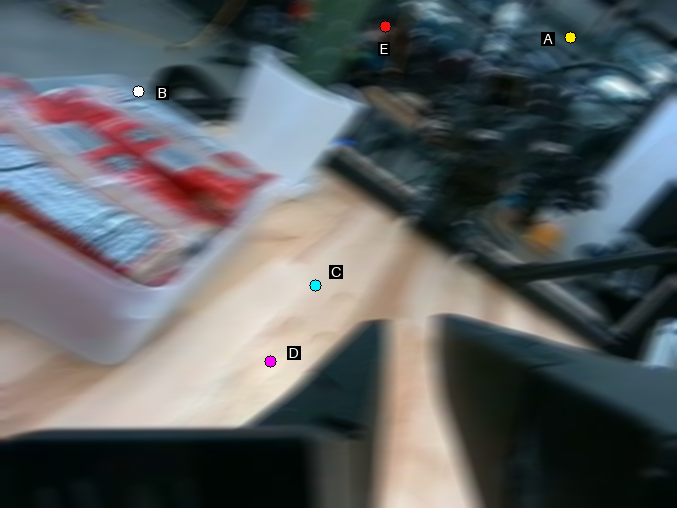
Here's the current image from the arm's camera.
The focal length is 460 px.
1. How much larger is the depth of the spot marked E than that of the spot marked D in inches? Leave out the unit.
117.0
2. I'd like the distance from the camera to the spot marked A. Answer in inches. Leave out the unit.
127.1
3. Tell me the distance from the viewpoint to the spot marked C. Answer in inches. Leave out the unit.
17.5
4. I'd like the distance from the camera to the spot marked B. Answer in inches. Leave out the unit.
16.3
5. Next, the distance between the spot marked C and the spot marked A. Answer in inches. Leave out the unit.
143.8
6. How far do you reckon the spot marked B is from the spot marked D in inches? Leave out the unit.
10.6
